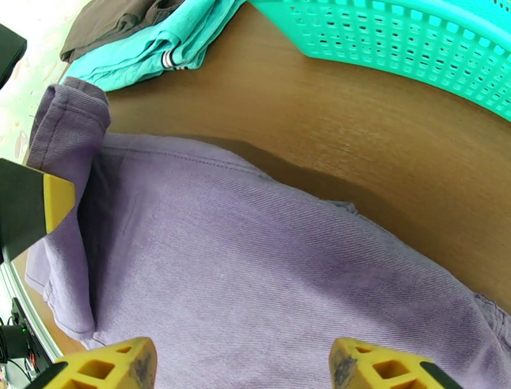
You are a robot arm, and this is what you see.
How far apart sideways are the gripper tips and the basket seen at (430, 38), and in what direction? right 9.8 centimetres
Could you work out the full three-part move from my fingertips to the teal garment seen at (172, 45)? left 7.6 centimetres, up 13.0 centimetres, forward 19.9 centimetres
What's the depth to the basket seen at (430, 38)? approximately 9.6 centimetres
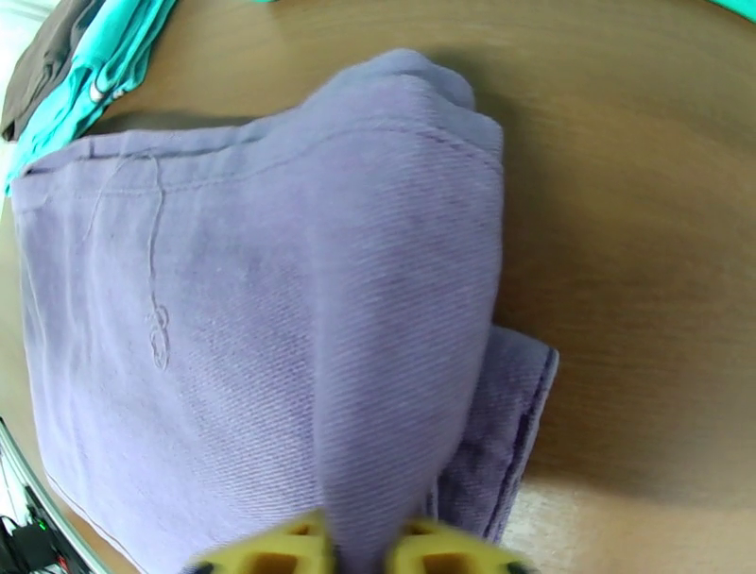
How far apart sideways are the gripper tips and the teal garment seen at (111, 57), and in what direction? left 17.2 centimetres
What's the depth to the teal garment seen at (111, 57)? approximately 16.8 centimetres
